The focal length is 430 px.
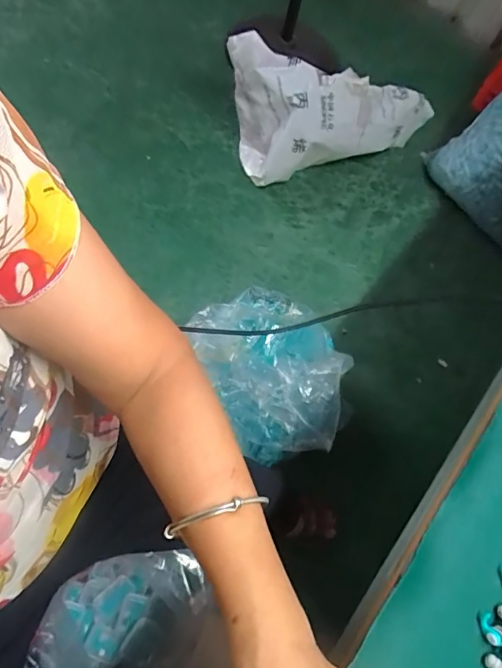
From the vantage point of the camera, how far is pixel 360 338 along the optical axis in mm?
1199

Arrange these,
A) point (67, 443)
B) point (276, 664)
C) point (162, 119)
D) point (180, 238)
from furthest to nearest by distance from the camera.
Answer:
point (162, 119) → point (180, 238) → point (67, 443) → point (276, 664)

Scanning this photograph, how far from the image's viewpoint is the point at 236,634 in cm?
23.5

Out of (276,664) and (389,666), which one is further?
(389,666)

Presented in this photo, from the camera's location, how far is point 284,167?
1.277 meters

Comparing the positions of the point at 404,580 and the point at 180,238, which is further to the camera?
the point at 180,238

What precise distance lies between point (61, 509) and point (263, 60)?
3.868 feet

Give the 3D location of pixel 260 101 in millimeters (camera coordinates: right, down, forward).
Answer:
(28, -655, 1211)

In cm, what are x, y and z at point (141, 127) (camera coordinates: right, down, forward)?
(-37.1, -70.1, 146.4)

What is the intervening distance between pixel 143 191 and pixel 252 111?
0.410 meters

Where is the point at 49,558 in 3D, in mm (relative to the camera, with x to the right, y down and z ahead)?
(-181, 201, 387)

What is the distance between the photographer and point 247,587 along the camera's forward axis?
0.242 meters

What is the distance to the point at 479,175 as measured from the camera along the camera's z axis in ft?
4.002

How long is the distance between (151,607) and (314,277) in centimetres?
88.9

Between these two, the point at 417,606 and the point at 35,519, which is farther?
the point at 35,519

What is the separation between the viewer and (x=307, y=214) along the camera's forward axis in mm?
1315

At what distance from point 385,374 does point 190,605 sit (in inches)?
30.78

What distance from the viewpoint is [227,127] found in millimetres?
1424

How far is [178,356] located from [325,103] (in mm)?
1094

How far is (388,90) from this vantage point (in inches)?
49.81

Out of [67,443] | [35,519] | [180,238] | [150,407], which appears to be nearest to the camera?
[150,407]

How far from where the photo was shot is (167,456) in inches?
10.85

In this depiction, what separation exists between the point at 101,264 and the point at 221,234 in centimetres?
101.9
